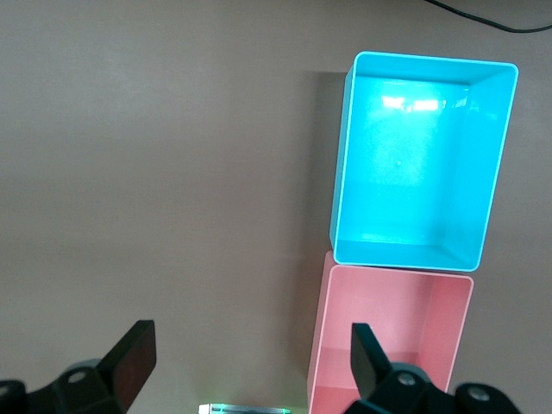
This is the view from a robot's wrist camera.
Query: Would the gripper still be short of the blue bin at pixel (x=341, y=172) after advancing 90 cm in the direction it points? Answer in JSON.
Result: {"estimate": false}
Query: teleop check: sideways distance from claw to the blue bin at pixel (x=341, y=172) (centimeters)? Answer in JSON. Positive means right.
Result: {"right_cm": 11.6}
